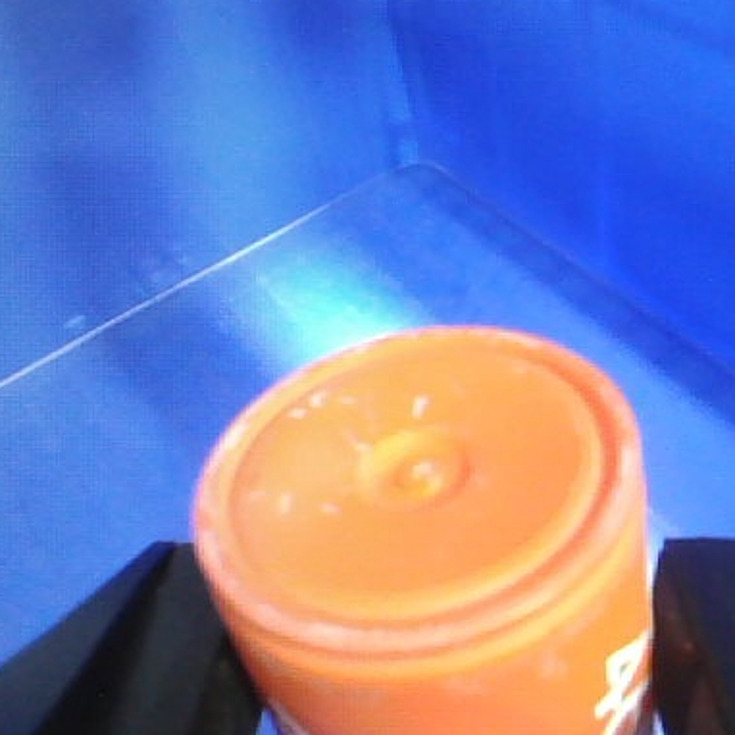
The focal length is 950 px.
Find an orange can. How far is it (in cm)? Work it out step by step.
Location: (420, 512)
Edge pixels: (214, 594), (645, 576)
Span in pixels = √((645 − 214)² + (594 − 576)²) = 431 px
Actual span ≈ 3.9 cm
Depth = focal length × actual span ÷ span in pixels = 950 × 3.9 ÷ 431 = 8.6 cm
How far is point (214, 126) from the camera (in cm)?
39.3
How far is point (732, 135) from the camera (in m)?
0.282
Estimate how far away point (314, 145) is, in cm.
42.7
